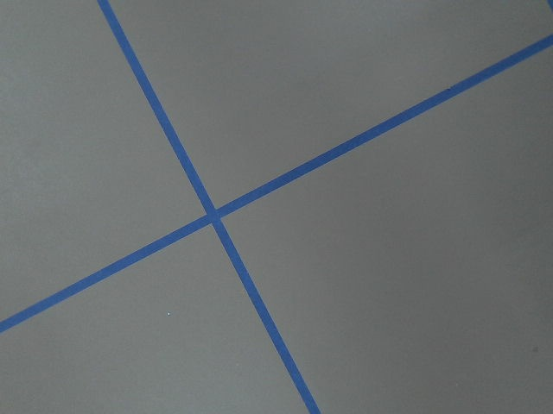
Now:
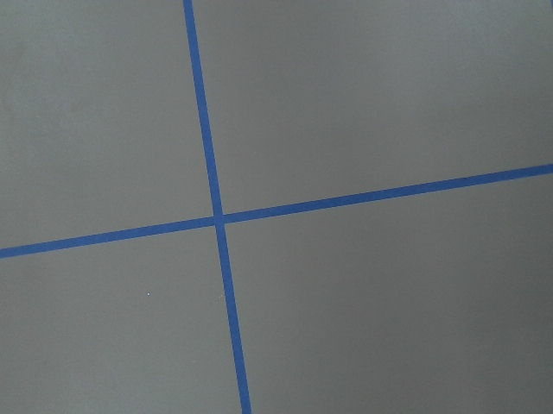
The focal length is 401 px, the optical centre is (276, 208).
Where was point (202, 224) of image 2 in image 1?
[198, 226]
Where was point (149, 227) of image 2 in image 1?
[146, 247]
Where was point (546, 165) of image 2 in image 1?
[526, 48]
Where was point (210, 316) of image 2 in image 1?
[238, 314]
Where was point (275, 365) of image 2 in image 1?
[319, 340]
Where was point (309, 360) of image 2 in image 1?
[351, 324]
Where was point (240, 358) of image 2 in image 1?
[282, 345]
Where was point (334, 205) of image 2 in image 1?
[325, 162]
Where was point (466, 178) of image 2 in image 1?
[449, 88]
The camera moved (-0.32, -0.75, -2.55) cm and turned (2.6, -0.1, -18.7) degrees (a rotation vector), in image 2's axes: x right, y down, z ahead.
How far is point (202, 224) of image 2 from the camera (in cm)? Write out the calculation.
In image 1: (198, 226)
Lens distortion: small
Corrected for the turn = (198, 226) rotated by (-2.6, 0.1, 18.7) degrees = (194, 218)
Disparity in x = 194 - 202 = -8 px, too small to triangulate
Depth by eye ~ 43.6 cm
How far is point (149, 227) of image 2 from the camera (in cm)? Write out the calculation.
In image 1: (146, 247)
Lens distortion: small
Corrected for the turn = (146, 247) rotated by (-2.6, 0.1, 18.7) degrees = (138, 221)
Disparity in x = 138 - 149 = -11 px
Pixels from centre = 138 - 276 = -138 px
Depth = (focal length * move right - pixels from centre * move ahead) / disparity = (401 * (-0.32) - (-138) * (-2.55)) / (-11) = (-128.32 - 351.9) / (-11) = -480.22 / (-11) = 43.7 cm
